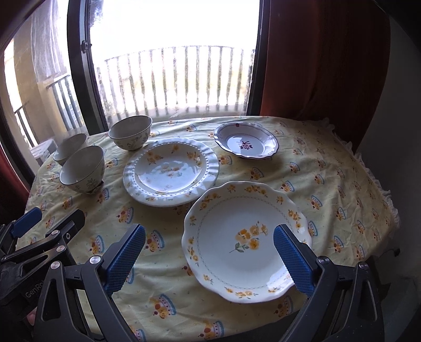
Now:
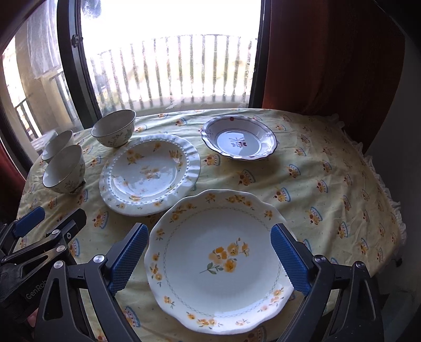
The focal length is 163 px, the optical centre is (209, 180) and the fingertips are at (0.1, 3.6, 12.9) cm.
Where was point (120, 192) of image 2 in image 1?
[147, 187]
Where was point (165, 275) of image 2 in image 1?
[200, 256]
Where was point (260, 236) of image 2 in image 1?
[275, 218]
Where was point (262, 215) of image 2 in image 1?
[275, 201]
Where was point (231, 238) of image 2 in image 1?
[251, 221]
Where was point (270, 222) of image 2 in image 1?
[281, 206]
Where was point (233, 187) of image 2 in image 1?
[247, 180]
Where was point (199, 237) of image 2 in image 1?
[224, 222]
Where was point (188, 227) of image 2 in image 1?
[215, 214]
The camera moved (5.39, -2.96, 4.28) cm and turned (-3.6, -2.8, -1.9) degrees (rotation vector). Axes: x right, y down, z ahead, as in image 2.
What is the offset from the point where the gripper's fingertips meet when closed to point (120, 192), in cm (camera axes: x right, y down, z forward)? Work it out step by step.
In image 1: (147, 187)
Lens distortion: too large to triangulate
Depth ≈ 26.5 cm
Right of the camera ≈ -16.3 cm
Down from the camera ≈ 2.2 cm
From the fingertips = (right, down, depth) - fingertips = (-16.3, 2.2, 26.5) - (0.1, 3.6, 12.9) = (-16.4, -1.4, 13.6) cm
Between the fingers? no
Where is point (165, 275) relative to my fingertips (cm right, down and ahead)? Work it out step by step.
In image 1: (200, 256)
Lens distortion: too large to triangulate
Depth ≈ 18.6 cm
Right of the camera ≈ -6.0 cm
Down from the camera ≈ 12.8 cm
From the fingertips = (right, down, depth) - fingertips = (-6.0, 12.8, 18.6) - (0.1, 3.6, 12.9) = (-6.1, 9.2, 5.7) cm
Between the fingers? no
